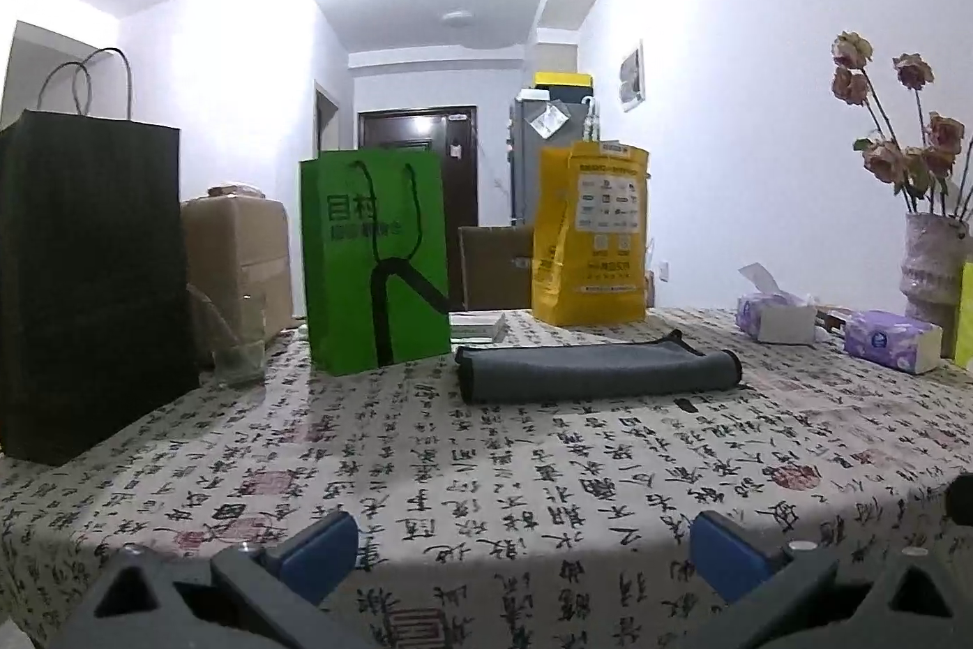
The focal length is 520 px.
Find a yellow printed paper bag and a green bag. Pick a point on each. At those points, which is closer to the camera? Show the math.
Yellow printed paper bag: pixel (591, 217), depth ≈ 80.0 cm
Green bag: pixel (374, 239), depth ≈ 58.9 cm
Depths: 58.9 < 80.0
Closer: green bag
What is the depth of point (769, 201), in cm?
136.3
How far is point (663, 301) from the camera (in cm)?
231.8
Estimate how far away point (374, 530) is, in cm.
28.8
